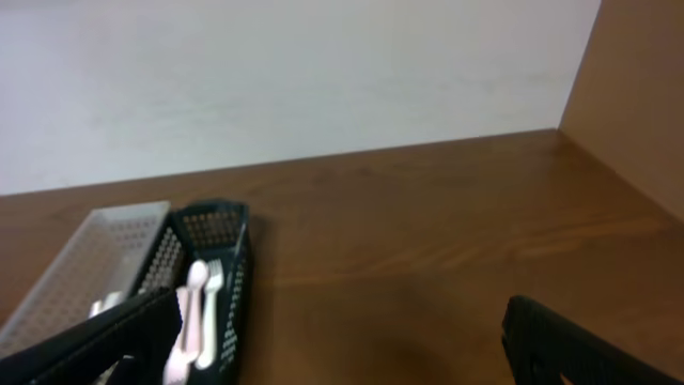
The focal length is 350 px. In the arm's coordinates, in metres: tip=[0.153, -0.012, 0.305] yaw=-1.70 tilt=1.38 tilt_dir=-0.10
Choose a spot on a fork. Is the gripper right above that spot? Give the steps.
Fork: pixel (215, 283)
Where the gripper would land: below the image
Error right in the image ≈ -0.219 m
Error up in the image ≈ 0.268 m
Image right, in the arm's axes = (cos(yaw), sin(yaw)) = (cos(-1.70), sin(-1.70)) = (-0.129, -0.992)
Image up, in the arm's axes = (-sin(yaw), cos(yaw)) = (0.992, -0.129)
Move = error right · image right + error up · image up = -0.219 · (-0.129, -0.992) + 0.268 · (0.992, -0.129) = (0.294, 0.183) m
New position = tip + move = (0.153, -0.012) + (0.294, 0.183) = (0.447, 0.171) m
Distance to move = √(0.294² + 0.183²) = 0.346 m
Lined up (within 0.02 m)? 0.346 ≥ 0.02, so no
